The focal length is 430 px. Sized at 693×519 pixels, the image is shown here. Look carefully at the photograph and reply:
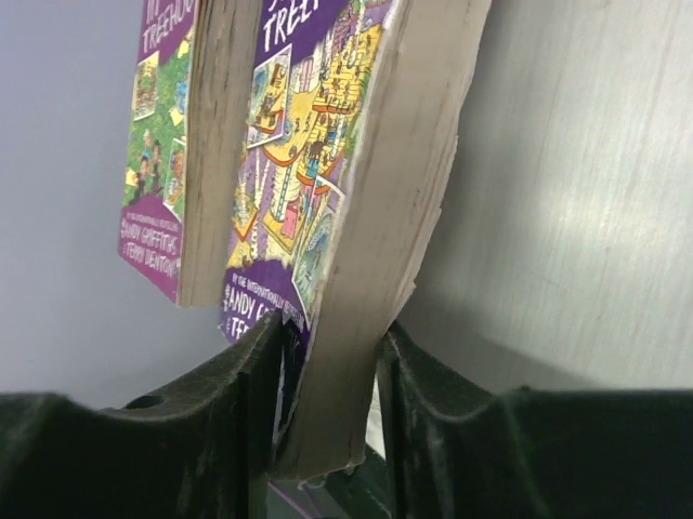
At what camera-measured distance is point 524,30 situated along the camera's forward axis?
12.7 cm

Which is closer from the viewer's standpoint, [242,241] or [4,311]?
[242,241]

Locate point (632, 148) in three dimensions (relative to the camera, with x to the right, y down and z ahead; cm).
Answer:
(7.3, -2.9, 10.8)

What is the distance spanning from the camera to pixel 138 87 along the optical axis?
0.933 ft

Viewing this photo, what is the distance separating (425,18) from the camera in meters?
0.10

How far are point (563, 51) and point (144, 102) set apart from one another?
251 mm

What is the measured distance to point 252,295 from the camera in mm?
173

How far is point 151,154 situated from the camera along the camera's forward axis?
261 mm

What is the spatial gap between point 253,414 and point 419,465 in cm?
4.4

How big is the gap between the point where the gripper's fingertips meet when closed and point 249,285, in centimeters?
4.8

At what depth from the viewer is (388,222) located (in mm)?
115

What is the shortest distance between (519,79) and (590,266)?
0.198 feet

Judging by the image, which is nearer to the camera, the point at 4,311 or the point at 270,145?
the point at 270,145

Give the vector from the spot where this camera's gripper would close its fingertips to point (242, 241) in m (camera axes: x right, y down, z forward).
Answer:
(-0.043, -0.029, 0.043)

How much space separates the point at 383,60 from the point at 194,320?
2.640 feet

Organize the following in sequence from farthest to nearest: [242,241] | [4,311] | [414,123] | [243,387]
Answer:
[4,311] → [242,241] → [414,123] → [243,387]

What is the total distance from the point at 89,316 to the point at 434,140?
74.5 cm

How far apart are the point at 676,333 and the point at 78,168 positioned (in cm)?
71.7

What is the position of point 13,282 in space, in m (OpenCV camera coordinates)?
(-0.487, 0.029, 0.607)

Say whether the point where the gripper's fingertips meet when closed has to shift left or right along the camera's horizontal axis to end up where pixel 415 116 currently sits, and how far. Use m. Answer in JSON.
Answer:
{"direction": "right", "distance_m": 0.023}

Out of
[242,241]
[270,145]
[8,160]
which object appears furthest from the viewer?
[8,160]

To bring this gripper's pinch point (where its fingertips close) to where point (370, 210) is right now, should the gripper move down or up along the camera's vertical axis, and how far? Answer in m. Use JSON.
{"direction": "up", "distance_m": 0.033}

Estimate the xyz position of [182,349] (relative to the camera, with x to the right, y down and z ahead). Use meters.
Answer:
(-0.329, 0.172, 0.832)

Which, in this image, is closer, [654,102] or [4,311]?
[654,102]

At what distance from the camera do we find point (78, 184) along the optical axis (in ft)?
2.04

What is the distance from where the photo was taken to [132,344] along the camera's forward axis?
2.491ft

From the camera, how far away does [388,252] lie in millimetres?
117
